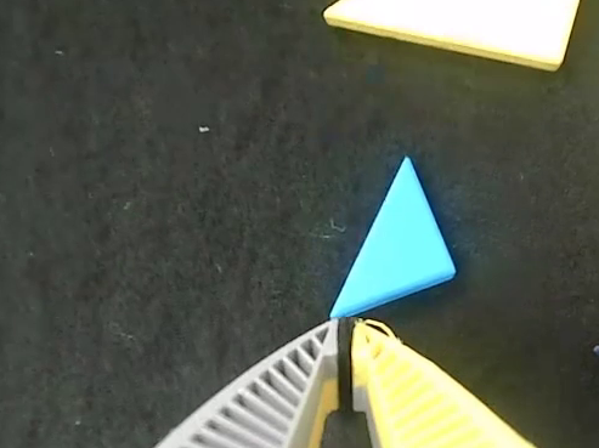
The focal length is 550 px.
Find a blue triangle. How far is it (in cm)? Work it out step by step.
Pixel: (397, 251)
Edge pixels: (367, 236), (452, 276)
Span in pixels = √((452 − 367)² + (276 − 236)²) = 94 px
Actual span ≈ 2.4 cm
Depth = focal length × actual span ÷ span in pixels = 550 × 2.4 ÷ 94 = 14.0 cm
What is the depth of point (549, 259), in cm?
14.4
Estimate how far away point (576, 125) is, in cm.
15.0
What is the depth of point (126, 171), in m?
0.158
